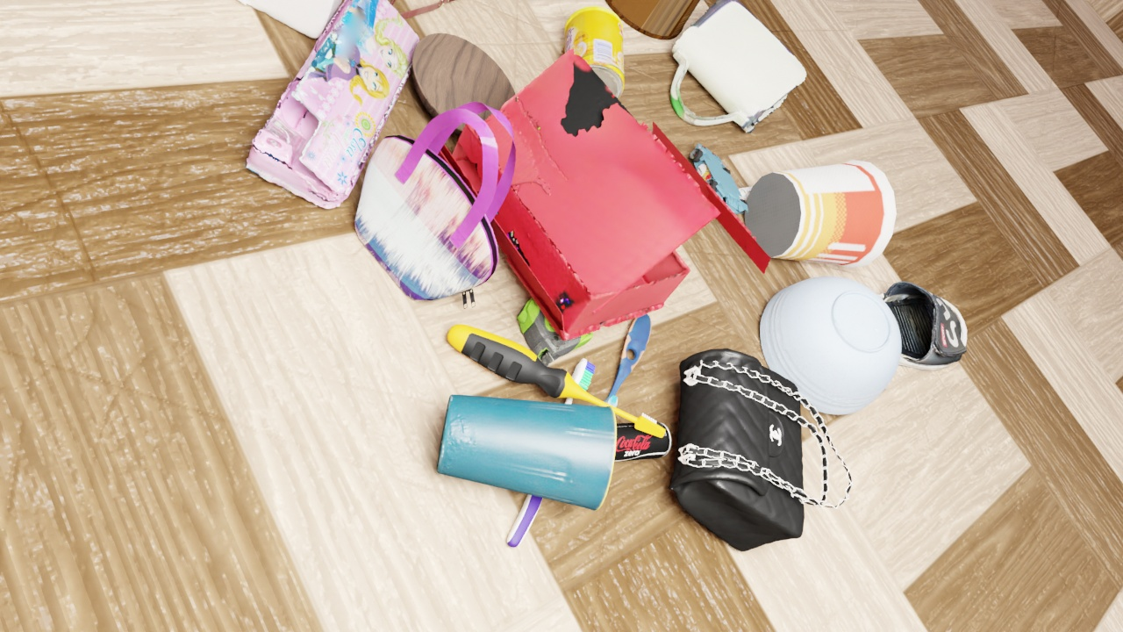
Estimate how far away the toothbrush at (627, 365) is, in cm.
73.4
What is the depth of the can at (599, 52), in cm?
89.5
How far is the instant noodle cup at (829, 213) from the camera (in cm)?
91.6
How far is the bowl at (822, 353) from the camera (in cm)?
83.1
